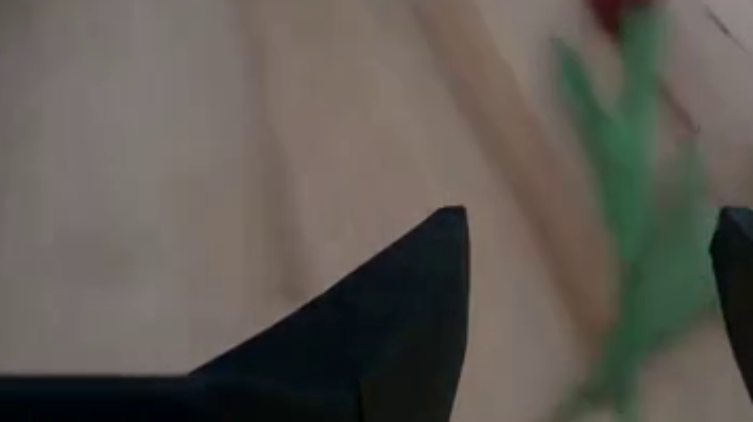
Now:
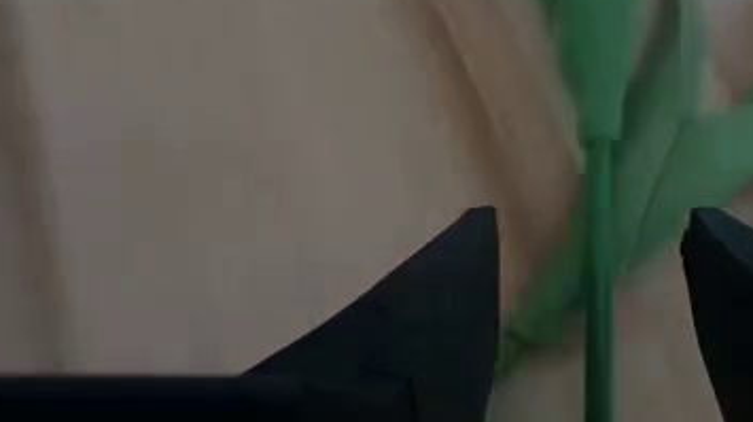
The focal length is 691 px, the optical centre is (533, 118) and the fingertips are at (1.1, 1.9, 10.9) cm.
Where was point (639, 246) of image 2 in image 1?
[665, 332]
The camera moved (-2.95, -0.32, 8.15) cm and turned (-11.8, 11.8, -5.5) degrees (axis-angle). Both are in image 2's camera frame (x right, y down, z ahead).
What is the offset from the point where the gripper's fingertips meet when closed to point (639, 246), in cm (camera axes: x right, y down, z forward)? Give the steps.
In image 1: (665, 332)
Lens distortion: small
With the camera's turn undone = (665, 332) rotated by (11.8, -11.8, 5.5) degrees = (505, 185)
Disparity in x = 505 - 639 = -134 px
Pixels from centre = 505 - 533 = -28 px
Depth = (focal length × move right - pixels from centre × move ahead) / disparity = (691 × (-2.95) - (-28) × 8.15) / (-134) = (-2038.45 - (-228.2)) / (-134) = -1810.25 / (-134) = 13.5 cm
Right of the camera = (x - centre x) × depth / focal length = (639 - 533) × 13.5 / 691 = 2.1 cm
Down from the camera = (y - centre y) × depth / focal length = (246 - 118) × 13.5 / 691 = 2.5 cm
Offset = (right, down, depth) - fingertips = (2.1, 2.5, 13.5) - (1.1, 1.9, 10.9) = (1.0, 0.6, 2.6) cm
Between the fingers? no
